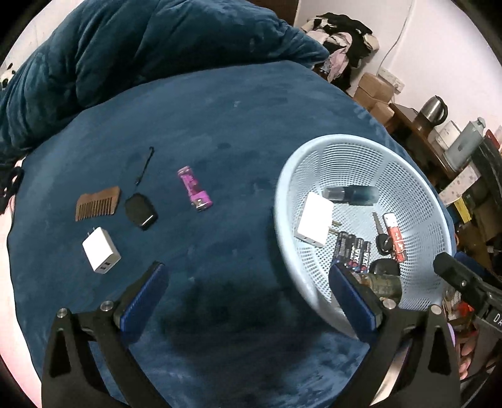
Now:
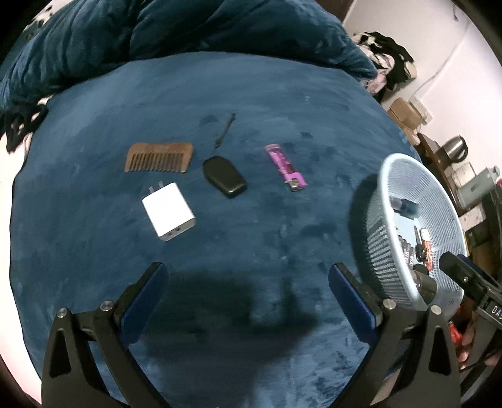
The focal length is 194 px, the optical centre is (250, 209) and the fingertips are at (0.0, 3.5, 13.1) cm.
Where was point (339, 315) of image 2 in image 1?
[250, 335]
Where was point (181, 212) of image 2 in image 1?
[105, 249]
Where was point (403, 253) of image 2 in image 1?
[348, 252]
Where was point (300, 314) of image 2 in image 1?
[207, 333]
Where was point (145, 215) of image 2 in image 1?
[86, 255]
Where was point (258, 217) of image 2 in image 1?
[167, 244]
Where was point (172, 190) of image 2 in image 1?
[99, 233]
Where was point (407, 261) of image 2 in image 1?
[357, 260]
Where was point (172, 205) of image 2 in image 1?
[99, 245]
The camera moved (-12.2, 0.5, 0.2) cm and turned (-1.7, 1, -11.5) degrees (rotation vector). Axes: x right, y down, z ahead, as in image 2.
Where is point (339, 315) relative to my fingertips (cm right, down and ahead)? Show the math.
In image 1: (250, 335)
Lens distortion: too large to triangulate
Depth ~ 17.8 cm
Right of the camera ~ 10.1 cm
Down from the camera ~ 12.0 cm
From the fingertips = (right, down, depth) - fingertips = (10.1, 12.0, 17.8) - (0.0, 3.5, 13.1) = (10.1, 8.5, 4.7) cm
Would closing now pinch that exact spot? no
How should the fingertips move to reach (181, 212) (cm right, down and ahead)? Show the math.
In image 1: (105, 249)
Lens distortion: too large to triangulate
Depth ~ 18.5 cm
Right of the camera ~ -6.8 cm
Down from the camera ~ 0.3 cm
From the fingertips = (right, down, depth) - fingertips = (-6.8, 0.3, 18.5) - (0.0, 3.5, 13.1) = (-6.8, -3.2, 5.4) cm
Would closing now pinch that exact spot? no
